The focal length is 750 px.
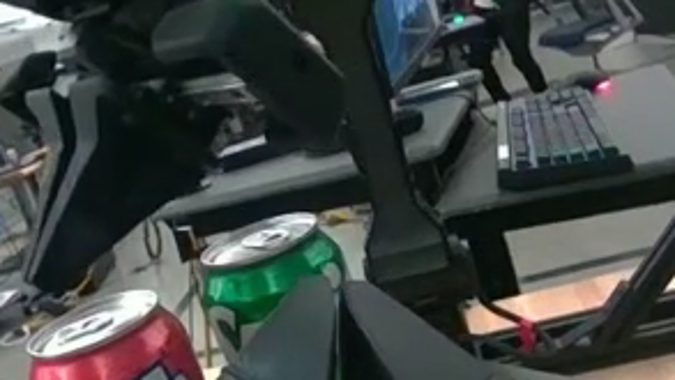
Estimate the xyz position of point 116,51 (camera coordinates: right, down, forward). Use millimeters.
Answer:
(-83, -52, 272)

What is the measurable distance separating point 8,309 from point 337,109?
157.19 inches

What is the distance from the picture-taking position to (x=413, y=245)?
62.2 cm

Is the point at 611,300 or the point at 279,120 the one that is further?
the point at 611,300

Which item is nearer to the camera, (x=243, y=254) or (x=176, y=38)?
(x=176, y=38)

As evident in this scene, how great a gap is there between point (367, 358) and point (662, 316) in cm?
65.4

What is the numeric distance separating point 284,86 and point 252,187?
0.88 meters

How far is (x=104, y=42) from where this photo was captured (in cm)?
27.2

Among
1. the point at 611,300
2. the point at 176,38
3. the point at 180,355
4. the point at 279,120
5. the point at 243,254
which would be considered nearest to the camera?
the point at 176,38

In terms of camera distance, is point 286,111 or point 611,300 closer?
point 286,111

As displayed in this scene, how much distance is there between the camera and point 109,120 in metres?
0.26

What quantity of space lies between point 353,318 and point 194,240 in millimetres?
1110

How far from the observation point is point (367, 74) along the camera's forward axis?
0.59 metres

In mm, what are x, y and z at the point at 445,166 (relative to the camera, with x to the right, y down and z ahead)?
(154, -34, 1105)

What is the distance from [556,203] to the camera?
0.94 meters

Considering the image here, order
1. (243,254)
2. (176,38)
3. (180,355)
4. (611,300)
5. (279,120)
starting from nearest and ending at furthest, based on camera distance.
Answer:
(176,38)
(279,120)
(180,355)
(243,254)
(611,300)

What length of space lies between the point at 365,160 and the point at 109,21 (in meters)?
0.36

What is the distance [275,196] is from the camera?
1.07 meters

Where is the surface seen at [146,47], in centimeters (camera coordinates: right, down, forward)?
(-7.1, -5.3, 26.9)

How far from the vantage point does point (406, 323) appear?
0.292ft

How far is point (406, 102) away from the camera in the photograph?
1341 mm

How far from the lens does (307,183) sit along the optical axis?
41.11 inches

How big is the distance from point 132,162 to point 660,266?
49.8 centimetres
